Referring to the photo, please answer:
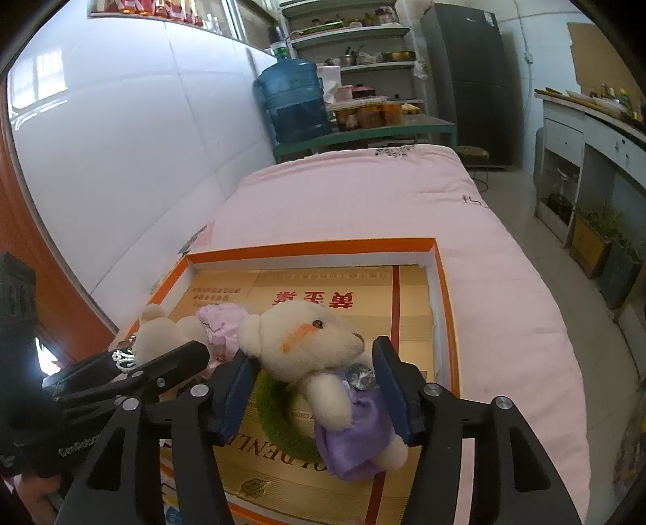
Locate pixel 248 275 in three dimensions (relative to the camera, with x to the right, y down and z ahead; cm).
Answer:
(-8.0, -0.1, 27.8)

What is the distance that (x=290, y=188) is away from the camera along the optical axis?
0.473 meters

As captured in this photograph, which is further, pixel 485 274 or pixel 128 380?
pixel 485 274

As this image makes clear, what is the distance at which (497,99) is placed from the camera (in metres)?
1.216

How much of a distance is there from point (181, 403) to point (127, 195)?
0.409 metres

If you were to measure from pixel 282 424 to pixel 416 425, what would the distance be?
3.66 inches

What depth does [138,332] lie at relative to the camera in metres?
0.132

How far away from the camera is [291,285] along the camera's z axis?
24.9 cm

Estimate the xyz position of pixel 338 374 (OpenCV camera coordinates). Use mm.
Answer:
(9, 47, 112)

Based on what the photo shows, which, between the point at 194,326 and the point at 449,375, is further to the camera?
the point at 194,326

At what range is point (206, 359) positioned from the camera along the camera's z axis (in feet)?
0.446

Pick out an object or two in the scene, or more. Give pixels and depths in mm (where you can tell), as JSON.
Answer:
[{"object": "green ring", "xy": [279, 428]}, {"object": "box", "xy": [442, 307], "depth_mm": 167}, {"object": "purple dress", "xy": [353, 441], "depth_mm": 92}, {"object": "water jug", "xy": [295, 101]}, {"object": "pink quilted bed", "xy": [363, 202], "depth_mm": 361}]

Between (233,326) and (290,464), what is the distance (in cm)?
10.2

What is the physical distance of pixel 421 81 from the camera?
1458 mm

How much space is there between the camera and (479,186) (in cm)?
143.2

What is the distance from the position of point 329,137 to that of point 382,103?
28.3 centimetres

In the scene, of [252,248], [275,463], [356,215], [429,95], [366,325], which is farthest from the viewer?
[429,95]

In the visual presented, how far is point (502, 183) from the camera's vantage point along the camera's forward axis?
142.0 centimetres
